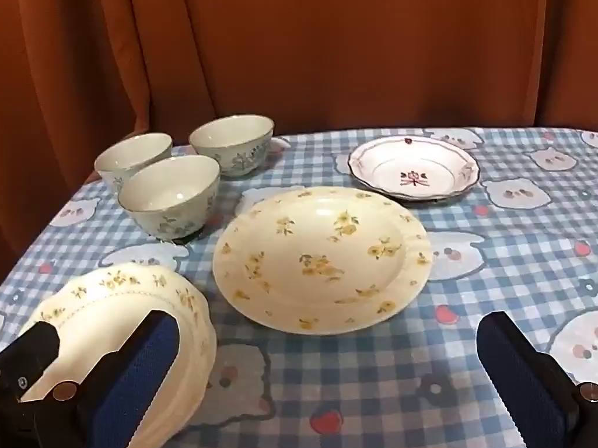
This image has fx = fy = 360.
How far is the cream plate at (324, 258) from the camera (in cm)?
33.0
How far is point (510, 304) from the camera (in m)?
0.299
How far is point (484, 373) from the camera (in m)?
0.245
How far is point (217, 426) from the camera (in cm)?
22.1
